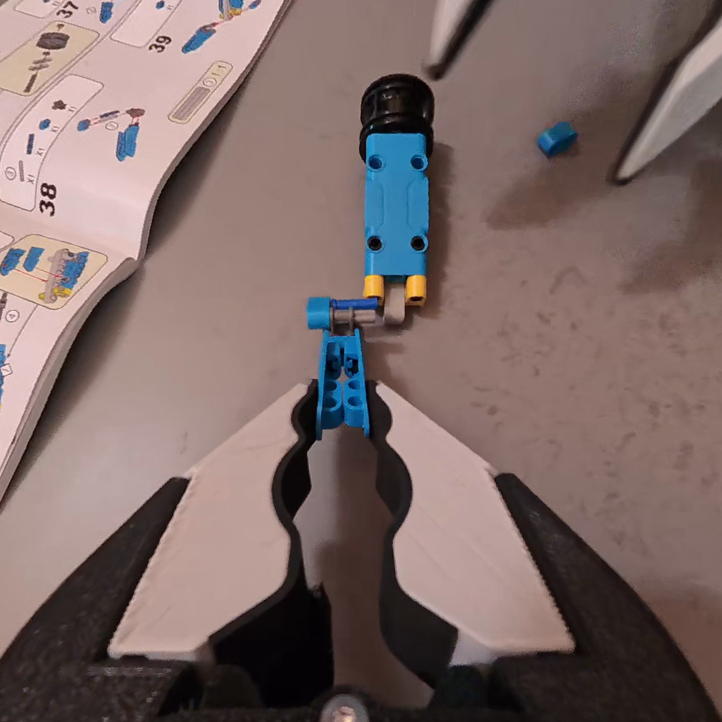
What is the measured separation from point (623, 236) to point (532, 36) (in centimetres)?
11.7

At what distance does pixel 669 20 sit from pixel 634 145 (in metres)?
0.175

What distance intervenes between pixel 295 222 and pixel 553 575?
0.575ft

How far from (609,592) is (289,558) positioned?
0.166ft

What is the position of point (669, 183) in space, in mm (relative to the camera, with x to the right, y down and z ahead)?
(134, -75, 217)

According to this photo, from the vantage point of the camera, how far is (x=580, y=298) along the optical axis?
0.193 meters

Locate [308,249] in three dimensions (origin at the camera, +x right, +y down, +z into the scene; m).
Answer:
(-0.023, -0.045, 0.201)

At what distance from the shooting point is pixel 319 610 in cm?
14.3

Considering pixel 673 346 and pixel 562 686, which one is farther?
pixel 673 346

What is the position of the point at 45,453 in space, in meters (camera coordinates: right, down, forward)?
(-0.118, 0.035, 0.163)

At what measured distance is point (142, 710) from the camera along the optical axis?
0.162 feet

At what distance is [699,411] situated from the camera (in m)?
0.174

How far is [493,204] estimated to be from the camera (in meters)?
0.211

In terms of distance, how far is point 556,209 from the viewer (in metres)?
0.211

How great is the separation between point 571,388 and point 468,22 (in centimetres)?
12.1

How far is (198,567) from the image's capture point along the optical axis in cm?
7.0

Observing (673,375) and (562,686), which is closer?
(562,686)

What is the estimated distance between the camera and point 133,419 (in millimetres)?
169

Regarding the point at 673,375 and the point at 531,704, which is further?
the point at 673,375

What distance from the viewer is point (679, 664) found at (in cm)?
5.7

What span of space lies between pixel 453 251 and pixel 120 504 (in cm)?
16.4
